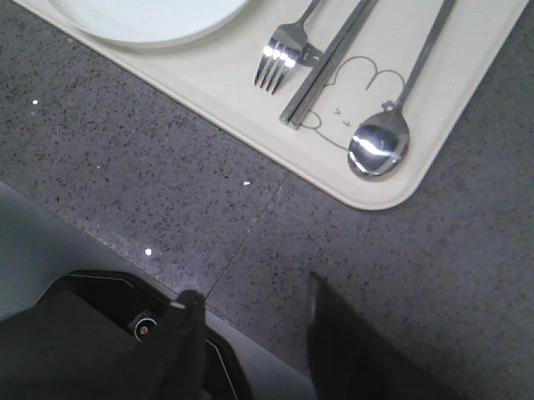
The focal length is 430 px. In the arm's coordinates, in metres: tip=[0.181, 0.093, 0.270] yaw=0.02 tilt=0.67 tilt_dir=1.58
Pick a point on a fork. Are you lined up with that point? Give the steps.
Fork: pixel (284, 48)
Going straight down, the gripper lands at: (259, 332)
Error right in the image: about 0.023 m
Error up in the image: about 0.195 m
Image right, in the arm's axes = (cos(yaw), sin(yaw)) = (cos(0.02), sin(0.02)) = (1.000, 0.020)
Image up, in the arm's axes = (-sin(yaw), cos(yaw)) = (-0.020, 1.000)
Move = error right * image right + error up * image up = 0.023 * (1.000, 0.020) + 0.195 * (-0.020, 1.000) = (0.019, 0.195) m
Goal = tip + move = (0.181, 0.093) + (0.019, 0.195) = (0.200, 0.288) m
Distance to move = sqrt(0.019^2 + 0.195^2) = 0.196 m
Lined up (within 0.02 m)? 0.196 >= 0.02, so no
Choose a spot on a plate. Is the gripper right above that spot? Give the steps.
Plate: pixel (132, 22)
Going straight down, the gripper lands at: (259, 332)
Error right in the image: about -0.088 m
Error up in the image: about 0.221 m
Image right, in the arm's axes = (cos(yaw), sin(yaw)) = (cos(0.02), sin(0.02)) = (1.000, 0.020)
Image up, in the arm's axes = (-sin(yaw), cos(yaw)) = (-0.020, 1.000)
Move = error right * image right + error up * image up = -0.088 * (1.000, 0.020) + 0.221 * (-0.020, 1.000) = (-0.092, 0.219) m
Goal = tip + move = (0.181, 0.093) + (-0.092, 0.219) = (0.089, 0.312) m
Distance to move = sqrt((-0.092)^2 + 0.219^2) = 0.238 m
Lined up (within 0.02 m)? 0.238 >= 0.02, so no
